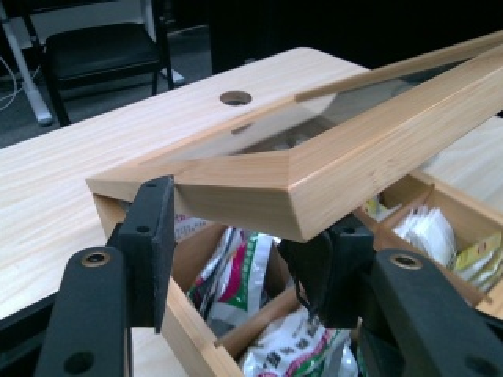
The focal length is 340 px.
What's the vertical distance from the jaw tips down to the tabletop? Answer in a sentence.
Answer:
I'd estimate 170 mm.
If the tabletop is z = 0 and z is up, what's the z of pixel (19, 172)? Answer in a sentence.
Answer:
Its height is 0 mm.
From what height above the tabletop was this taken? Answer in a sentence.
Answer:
It's 252 mm up.
